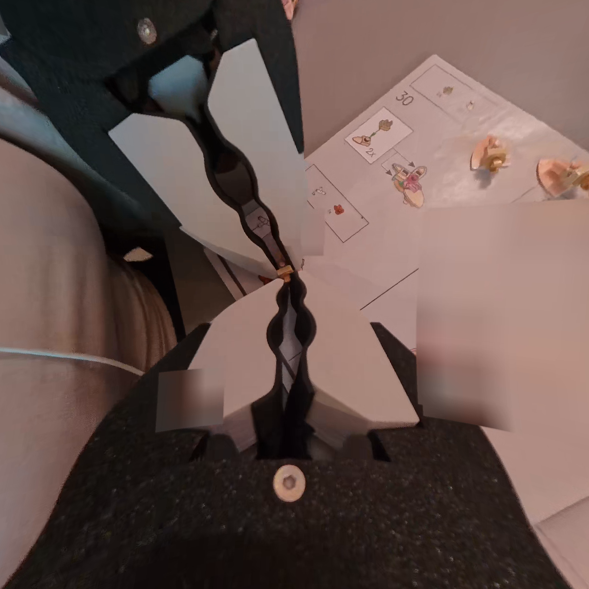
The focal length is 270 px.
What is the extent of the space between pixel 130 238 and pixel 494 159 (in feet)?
0.911

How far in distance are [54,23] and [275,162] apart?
0.257ft

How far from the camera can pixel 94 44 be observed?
8.7 cm

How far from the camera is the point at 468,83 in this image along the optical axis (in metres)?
0.150

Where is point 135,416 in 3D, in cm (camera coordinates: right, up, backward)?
(-3.9, -3.0, -6.3)

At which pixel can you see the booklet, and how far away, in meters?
(386,250), 0.141 meters

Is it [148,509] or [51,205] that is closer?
[148,509]

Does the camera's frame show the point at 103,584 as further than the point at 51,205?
No

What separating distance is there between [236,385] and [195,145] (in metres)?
0.094

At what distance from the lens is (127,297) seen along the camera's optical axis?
0.195 m

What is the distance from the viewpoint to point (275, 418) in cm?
7.3

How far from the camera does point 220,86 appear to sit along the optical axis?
101mm

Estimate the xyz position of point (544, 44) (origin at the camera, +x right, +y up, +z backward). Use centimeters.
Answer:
(13.0, 12.9, -14.3)

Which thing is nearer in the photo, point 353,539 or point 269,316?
point 353,539

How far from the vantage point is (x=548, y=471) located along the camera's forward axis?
0.100 meters

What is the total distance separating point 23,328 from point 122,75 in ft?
0.357

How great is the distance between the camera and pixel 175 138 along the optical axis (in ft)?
0.342

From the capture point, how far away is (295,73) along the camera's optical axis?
10.4 cm

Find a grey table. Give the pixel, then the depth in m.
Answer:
[454,25], 0.162 m
